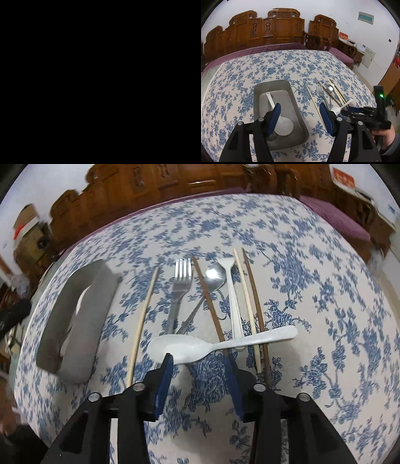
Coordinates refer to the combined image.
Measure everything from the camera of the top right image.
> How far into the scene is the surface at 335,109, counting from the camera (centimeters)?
25.5 cm.
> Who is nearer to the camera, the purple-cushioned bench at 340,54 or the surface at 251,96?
The surface at 251,96.
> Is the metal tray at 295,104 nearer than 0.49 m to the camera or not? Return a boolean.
True
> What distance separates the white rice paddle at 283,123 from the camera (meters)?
0.175 m.
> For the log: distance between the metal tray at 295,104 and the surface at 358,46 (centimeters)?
200.9 cm.
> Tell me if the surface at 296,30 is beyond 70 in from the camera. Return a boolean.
False
